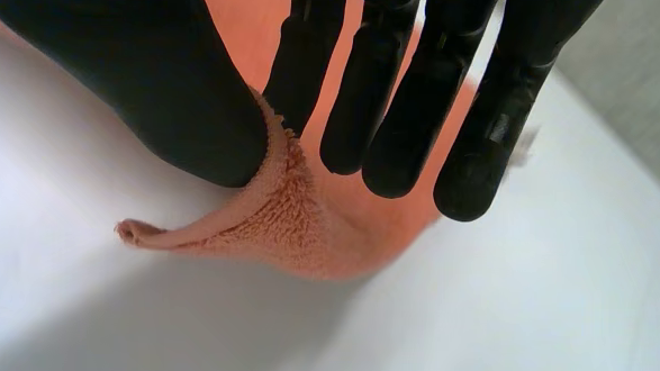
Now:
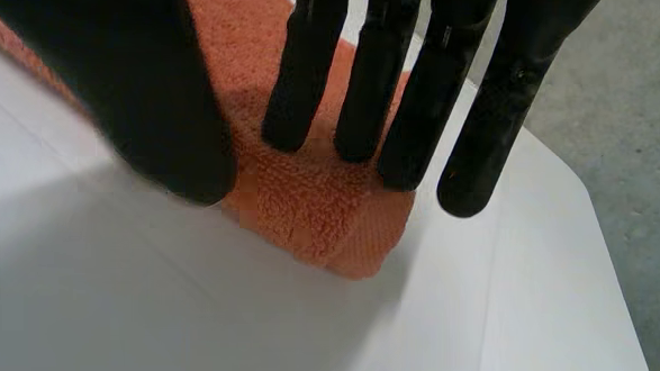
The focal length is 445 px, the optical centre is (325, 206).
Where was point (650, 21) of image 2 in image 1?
out of view
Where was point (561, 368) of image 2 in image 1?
out of view
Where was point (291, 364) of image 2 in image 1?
out of view
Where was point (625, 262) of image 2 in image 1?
out of view
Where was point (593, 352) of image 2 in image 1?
out of view
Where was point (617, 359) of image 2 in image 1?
out of view
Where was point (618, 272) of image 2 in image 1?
out of view
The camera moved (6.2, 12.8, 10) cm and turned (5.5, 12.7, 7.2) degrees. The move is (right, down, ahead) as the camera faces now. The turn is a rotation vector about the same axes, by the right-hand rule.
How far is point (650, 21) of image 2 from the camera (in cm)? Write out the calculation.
In image 1: out of view, so can't triangulate
Estimated depth ≈ 48.7 cm
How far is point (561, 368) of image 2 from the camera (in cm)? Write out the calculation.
In image 1: out of view, so can't triangulate
Estimated depth ≈ 20.7 cm
